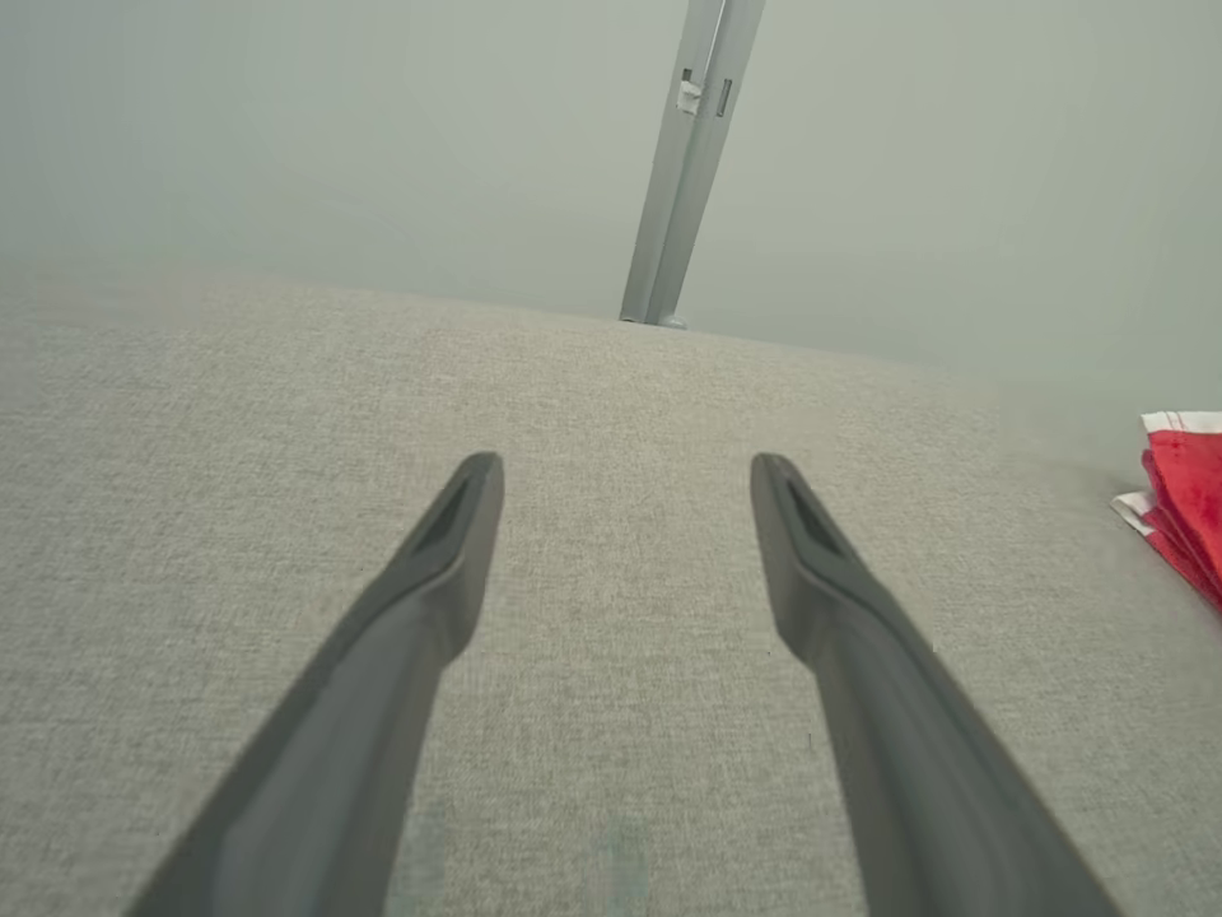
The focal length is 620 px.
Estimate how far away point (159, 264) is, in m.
0.359
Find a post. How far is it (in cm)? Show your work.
Position in the image: (685, 167)
Endpoints: (656, 151), (718, 166)
Apparent span = √((718 - 656)² + (166 - 151)²) = 64 px
Physical span ≈ 6.9 cm
Depth = focal length × physical span / apparent span = 620 × 6.9 / 64 = 66.8 cm
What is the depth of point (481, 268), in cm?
68.1
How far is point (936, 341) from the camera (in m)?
0.803
